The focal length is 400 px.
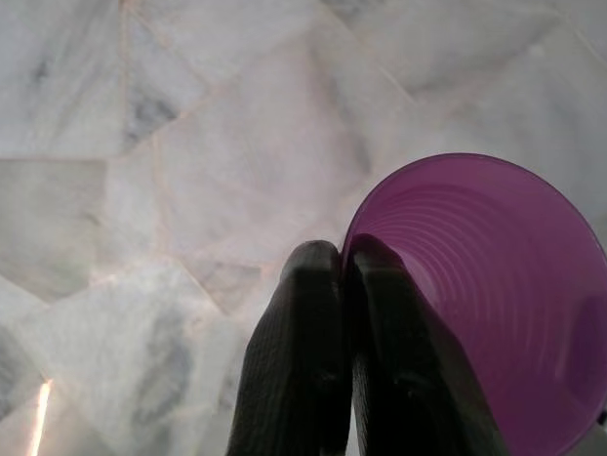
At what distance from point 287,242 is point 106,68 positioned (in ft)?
1.45

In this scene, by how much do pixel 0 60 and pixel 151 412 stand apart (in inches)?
27.96

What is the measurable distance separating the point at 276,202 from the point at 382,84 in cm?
25.1

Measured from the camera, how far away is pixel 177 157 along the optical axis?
667mm

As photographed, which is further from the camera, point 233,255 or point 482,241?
point 233,255

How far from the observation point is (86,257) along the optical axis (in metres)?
0.70

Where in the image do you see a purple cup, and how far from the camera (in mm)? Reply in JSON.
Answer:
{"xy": [501, 306], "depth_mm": 122}

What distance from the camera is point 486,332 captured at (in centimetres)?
12.4

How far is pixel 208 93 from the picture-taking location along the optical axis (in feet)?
2.16

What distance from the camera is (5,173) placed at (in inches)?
29.17

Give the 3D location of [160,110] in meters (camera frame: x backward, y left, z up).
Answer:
(-0.670, 0.243, 0.199)

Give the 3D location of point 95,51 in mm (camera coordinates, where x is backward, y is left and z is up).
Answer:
(-695, 368, 312)

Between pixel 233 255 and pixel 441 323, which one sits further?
pixel 233 255

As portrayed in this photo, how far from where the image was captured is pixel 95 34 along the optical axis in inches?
27.44

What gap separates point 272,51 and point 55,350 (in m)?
0.65

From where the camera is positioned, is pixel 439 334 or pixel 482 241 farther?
pixel 482 241

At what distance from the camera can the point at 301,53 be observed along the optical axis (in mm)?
639

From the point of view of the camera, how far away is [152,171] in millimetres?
673
